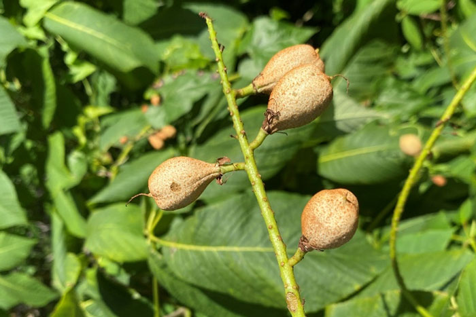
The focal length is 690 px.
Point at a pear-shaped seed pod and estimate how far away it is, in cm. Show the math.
Position in the image: (285, 65)
Opposite edges: (253, 84), (315, 49)
Span in pixels = √((315 - 253)² + (84 - 49)²) = 71 px
Real span ≈ 3.4 cm
Distance from the camera = focal length · real span / span in pixels = 690 · 3.4 / 71 = 33.0 cm
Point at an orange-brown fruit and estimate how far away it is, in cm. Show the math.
Position in the image: (180, 181)
Opposite edges: (150, 195), (217, 165)
Span in pixels = √((217 - 150)² + (195 - 165)²) = 73 px
Real span ≈ 3.3 cm
Distance from the camera = focal length · real span / span in pixels = 690 · 3.3 / 73 = 31.2 cm
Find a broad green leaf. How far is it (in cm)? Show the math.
Position in the image: (254, 256)
Opposite edges: (162, 238), (379, 271)
Span in pixels = √((379 - 162)² + (271 - 238)²) = 219 px
Real span ≈ 14.7 cm
Distance from the camera = focal length · real span / span in pixels = 690 · 14.7 / 219 = 46.3 cm
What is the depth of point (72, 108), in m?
0.595
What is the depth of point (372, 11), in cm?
51.3
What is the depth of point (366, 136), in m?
0.513
